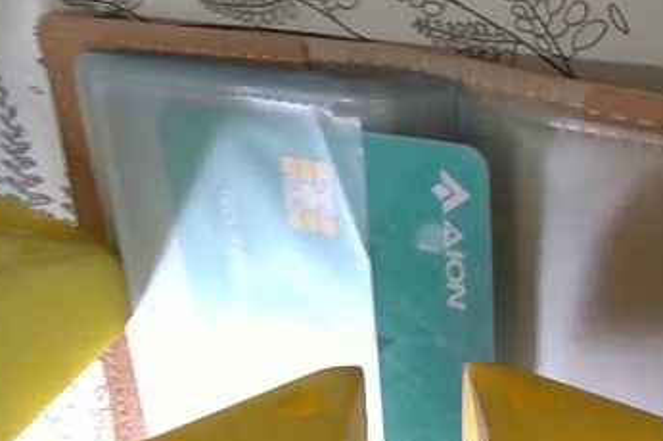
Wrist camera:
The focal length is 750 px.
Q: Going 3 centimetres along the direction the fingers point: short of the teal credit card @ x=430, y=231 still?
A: No
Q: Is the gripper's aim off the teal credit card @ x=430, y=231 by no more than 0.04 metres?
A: Yes
